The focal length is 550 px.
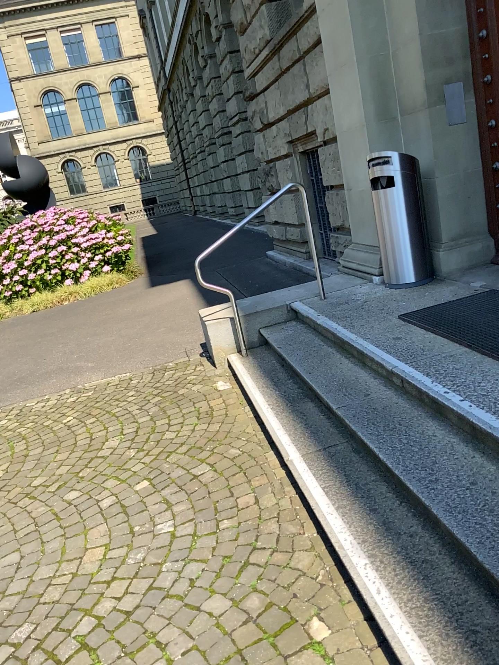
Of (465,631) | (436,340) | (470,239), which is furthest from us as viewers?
(470,239)

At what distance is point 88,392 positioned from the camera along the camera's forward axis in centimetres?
478

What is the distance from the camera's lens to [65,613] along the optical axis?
86.4 inches

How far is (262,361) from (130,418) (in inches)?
42.2

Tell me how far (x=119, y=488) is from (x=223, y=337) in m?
1.90

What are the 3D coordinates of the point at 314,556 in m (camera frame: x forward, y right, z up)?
(2.19, 0.26, -0.91)

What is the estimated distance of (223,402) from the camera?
393 centimetres

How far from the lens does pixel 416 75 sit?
4.19m

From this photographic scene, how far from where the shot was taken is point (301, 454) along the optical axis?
2795 mm

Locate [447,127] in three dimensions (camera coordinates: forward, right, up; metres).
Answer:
(4.18, 1.50, 1.50)

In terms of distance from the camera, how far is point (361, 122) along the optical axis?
461 cm

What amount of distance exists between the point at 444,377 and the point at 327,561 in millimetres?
1025

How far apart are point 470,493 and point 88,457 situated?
239cm

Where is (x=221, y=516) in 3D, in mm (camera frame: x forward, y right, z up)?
(2619, -130, -909)

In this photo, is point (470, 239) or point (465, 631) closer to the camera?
point (465, 631)

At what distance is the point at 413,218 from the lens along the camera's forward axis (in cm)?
447

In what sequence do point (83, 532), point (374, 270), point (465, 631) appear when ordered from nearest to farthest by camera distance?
1. point (465, 631)
2. point (83, 532)
3. point (374, 270)

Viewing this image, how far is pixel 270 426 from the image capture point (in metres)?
3.29

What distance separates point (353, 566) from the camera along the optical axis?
200 centimetres

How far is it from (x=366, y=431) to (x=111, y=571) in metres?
1.31

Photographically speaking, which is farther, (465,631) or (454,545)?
(454,545)

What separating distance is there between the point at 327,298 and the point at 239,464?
192 centimetres

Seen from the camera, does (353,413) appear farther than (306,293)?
No
